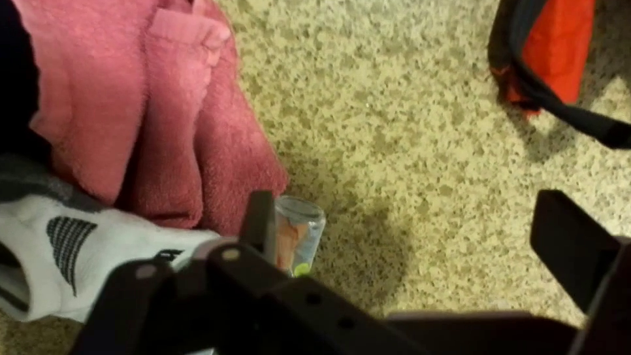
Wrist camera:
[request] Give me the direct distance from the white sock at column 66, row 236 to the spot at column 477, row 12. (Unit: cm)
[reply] 25.4 cm.
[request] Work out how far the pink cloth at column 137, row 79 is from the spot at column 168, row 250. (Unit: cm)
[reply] 9.2 cm.
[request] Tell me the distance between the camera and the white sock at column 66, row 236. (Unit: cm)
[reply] 22.5 cm.
